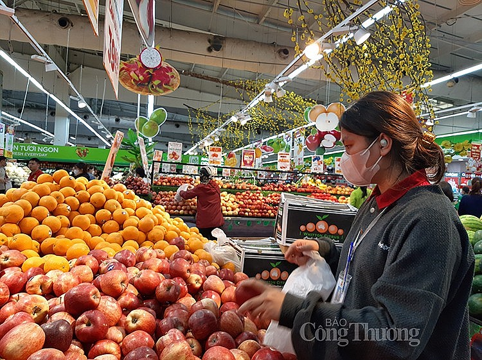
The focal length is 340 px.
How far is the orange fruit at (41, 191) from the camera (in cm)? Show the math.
Endpoints: (35, 185), (48, 194)
Physical span: about 12.2 cm
Apparent span = sqrt((48 - 35)^2 + (194 - 185)^2) = 16 px
Depth = focal length * physical span / apparent span = 340 * 12.2 / 16 = 259.2 cm
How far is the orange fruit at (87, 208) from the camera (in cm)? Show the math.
Endpoints: (78, 208), (95, 208)
Physical span: about 12.6 cm
Apparent span = 95 - 78 = 17 px
Depth = focal length * physical span / apparent span = 340 * 12.6 / 17 = 252.0 cm
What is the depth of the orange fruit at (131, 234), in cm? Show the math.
Endpoints: (121, 233), (138, 233)
Physical span: about 12.3 cm
Apparent span = 138 - 121 = 17 px
Depth = focal length * physical span / apparent span = 340 * 12.3 / 17 = 246.0 cm
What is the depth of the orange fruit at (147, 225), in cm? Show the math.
Endpoints: (146, 216), (146, 233)
Physical span: about 12.6 cm
Apparent span = 233 - 216 = 17 px
Depth = focal length * physical span / apparent span = 340 * 12.6 / 17 = 252.0 cm
